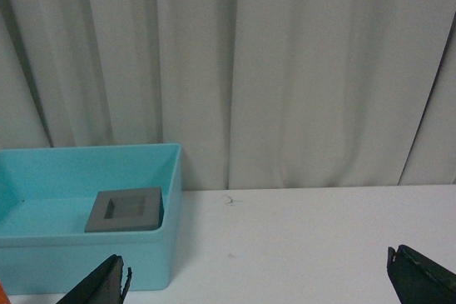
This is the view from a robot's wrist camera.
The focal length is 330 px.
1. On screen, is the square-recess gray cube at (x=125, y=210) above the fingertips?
Yes.
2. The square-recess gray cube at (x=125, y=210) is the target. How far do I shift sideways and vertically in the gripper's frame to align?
It's 0.135 meters left and 0.190 meters down.
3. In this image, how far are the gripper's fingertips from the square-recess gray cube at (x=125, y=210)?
Estimated at 0.378 meters.
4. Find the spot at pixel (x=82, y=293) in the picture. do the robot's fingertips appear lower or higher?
The robot's fingertips are higher in the picture.
